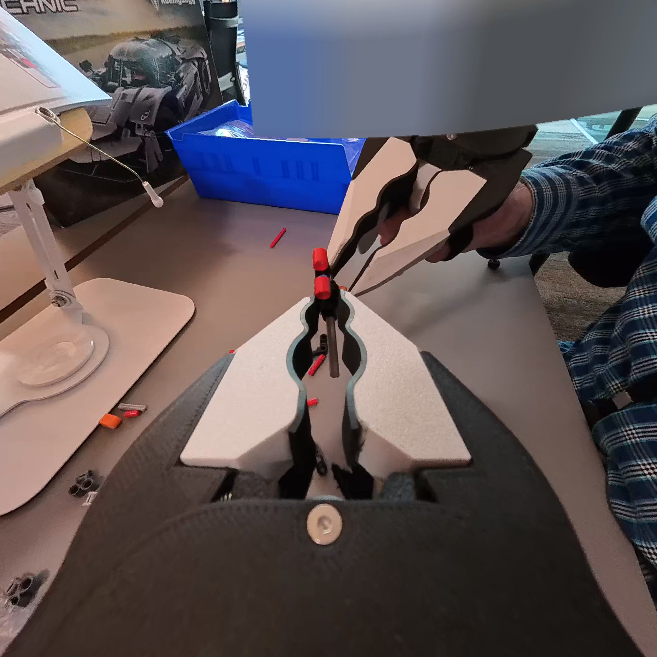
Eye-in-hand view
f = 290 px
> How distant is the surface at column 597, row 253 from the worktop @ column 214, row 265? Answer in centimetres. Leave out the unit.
44.7
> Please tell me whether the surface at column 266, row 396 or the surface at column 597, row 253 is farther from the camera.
surface at column 597, row 253
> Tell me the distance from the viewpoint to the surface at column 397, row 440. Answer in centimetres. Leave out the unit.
6.7
